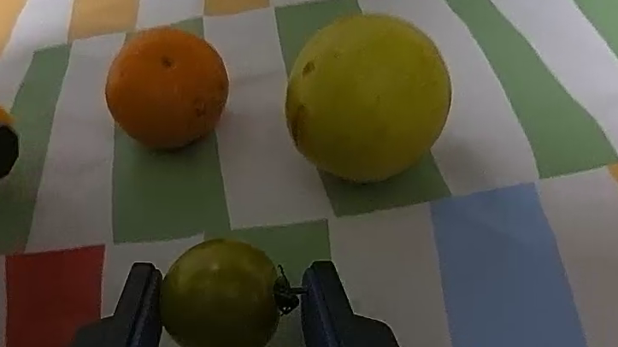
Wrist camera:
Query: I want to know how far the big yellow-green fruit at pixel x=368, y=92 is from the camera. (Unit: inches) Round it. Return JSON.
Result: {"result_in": 5}
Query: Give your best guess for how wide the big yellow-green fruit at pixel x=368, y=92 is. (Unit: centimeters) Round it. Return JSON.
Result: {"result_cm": 5}
